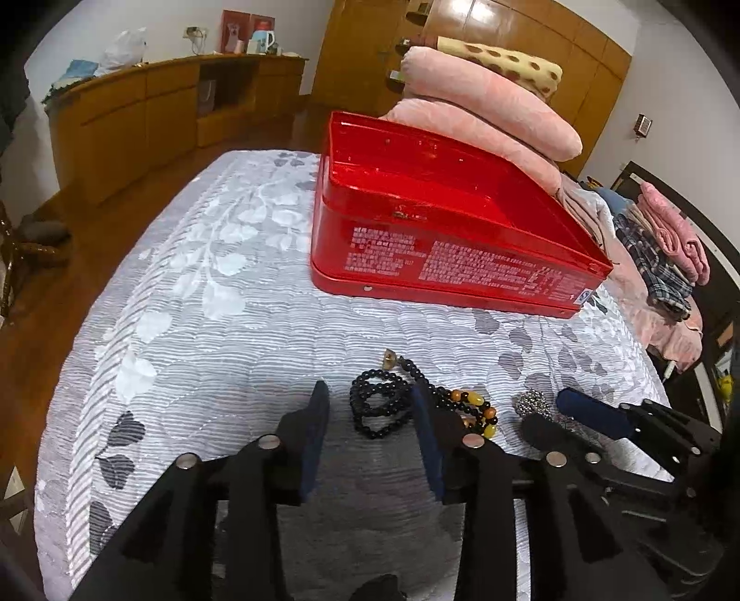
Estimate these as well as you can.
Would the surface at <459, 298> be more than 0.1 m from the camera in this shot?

yes

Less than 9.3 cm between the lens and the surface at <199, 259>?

no

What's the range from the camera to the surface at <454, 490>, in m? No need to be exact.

about 0.06 m

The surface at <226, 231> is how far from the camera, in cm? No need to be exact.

about 18 cm

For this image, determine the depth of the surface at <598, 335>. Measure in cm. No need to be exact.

about 22 cm

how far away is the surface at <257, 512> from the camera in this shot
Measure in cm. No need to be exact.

about 5 cm

